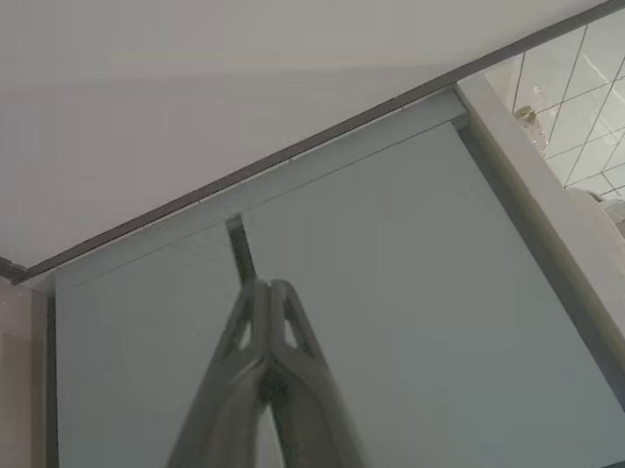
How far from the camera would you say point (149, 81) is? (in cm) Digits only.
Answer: 53.7
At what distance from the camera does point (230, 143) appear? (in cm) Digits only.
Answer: 66.8
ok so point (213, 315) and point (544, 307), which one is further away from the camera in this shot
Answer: point (213, 315)
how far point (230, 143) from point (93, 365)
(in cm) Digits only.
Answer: 43.2
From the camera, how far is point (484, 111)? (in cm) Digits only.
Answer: 64.4
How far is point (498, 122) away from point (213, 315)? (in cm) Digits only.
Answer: 50.5
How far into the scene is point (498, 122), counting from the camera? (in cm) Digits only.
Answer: 63.4
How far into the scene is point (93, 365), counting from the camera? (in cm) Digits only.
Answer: 69.0
